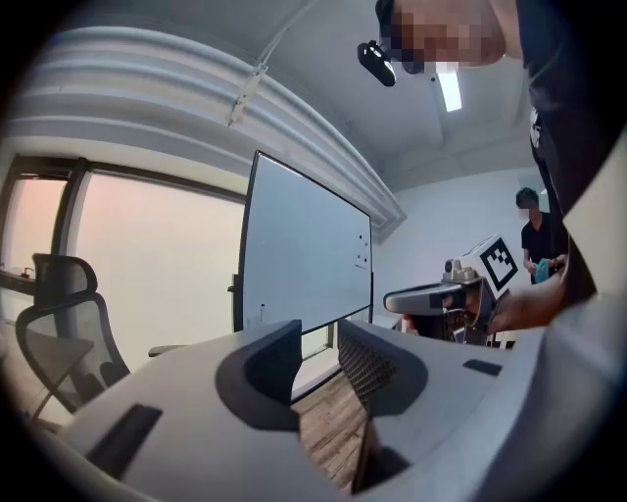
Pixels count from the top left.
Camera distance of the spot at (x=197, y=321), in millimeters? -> It's roughly 899 mm from the lens.
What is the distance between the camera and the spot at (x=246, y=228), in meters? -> Maybe 0.567 m.
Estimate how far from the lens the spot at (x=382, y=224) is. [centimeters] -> Estimated at 248.9 cm.
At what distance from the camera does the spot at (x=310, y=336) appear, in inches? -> Maybe 63.7 in.
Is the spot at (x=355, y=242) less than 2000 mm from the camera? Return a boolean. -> true
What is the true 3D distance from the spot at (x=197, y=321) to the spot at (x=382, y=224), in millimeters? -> approx 2823 mm
